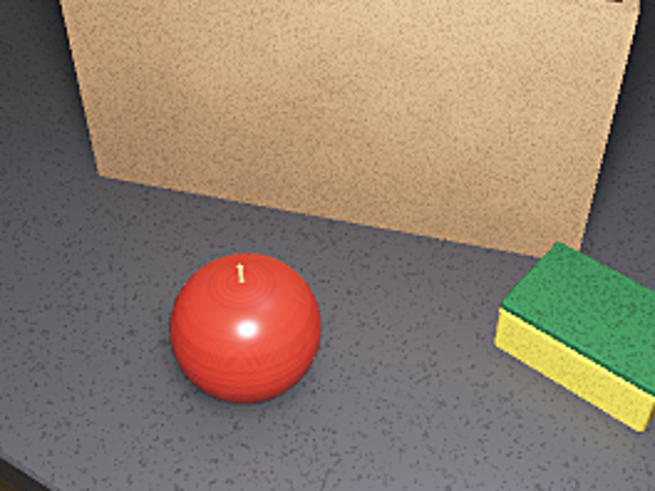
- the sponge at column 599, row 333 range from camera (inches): 19.5
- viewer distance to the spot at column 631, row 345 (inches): 19.3
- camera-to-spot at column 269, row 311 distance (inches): 18.5
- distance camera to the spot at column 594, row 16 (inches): 18.2
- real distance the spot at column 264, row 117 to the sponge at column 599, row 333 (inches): 8.6
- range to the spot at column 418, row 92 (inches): 20.5
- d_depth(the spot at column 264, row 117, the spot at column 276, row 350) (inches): 3.7
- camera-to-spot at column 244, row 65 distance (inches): 21.2
